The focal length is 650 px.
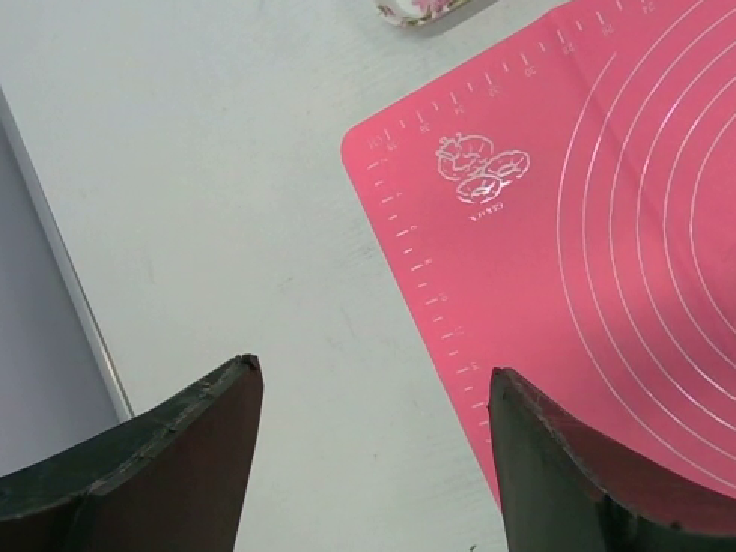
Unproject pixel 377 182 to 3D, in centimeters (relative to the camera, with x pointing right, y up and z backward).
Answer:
(0.5, 4.9, -34.7)

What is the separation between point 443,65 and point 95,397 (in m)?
0.308

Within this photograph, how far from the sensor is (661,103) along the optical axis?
0.295 metres

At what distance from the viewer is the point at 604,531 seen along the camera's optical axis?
0.065 m

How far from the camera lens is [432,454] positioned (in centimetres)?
34.4

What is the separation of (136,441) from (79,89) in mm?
376

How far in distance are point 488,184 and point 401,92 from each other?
0.218 feet

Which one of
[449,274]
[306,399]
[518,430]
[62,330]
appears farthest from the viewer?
[62,330]

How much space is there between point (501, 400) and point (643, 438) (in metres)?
0.211

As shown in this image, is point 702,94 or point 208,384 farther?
point 702,94

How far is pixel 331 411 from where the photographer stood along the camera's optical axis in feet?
1.195

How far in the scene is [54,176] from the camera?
42.5 centimetres

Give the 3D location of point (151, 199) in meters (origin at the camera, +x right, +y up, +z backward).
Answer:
(-0.130, 0.046, -0.399)

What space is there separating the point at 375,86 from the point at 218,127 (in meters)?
0.097

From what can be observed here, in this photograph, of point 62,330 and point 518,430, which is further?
point 62,330

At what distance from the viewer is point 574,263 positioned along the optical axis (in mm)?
313

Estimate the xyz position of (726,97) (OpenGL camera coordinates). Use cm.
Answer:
(15.9, 8.0, -28.5)

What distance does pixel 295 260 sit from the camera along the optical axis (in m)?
0.367

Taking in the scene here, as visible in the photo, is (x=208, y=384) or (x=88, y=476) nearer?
(x=88, y=476)

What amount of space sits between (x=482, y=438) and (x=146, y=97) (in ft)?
0.909

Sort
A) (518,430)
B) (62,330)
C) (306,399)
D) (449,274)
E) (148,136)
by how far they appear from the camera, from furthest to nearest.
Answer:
(62,330) > (148,136) > (306,399) > (449,274) > (518,430)

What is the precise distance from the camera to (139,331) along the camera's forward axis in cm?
40.9

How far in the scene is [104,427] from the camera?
436 mm
